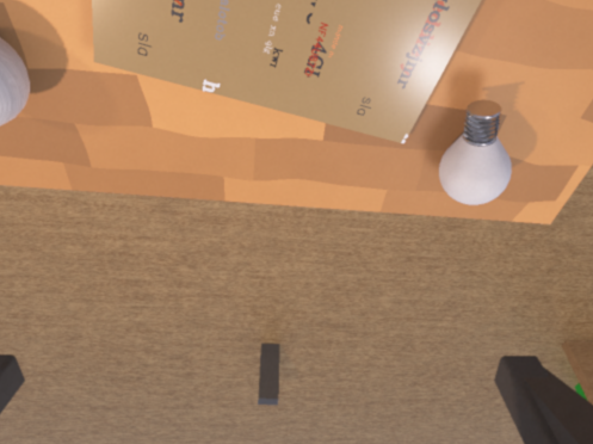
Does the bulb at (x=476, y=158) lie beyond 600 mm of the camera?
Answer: nope
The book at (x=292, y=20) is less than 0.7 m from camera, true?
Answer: yep
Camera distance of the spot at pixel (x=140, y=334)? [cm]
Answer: Depth: 224.0 cm.
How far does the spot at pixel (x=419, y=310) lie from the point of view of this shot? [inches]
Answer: Roughly 84.0 in from the viewpoint.
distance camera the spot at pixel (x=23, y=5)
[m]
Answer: 0.303 m or so.
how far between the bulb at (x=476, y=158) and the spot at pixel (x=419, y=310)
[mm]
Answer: Best guess: 1922 mm.
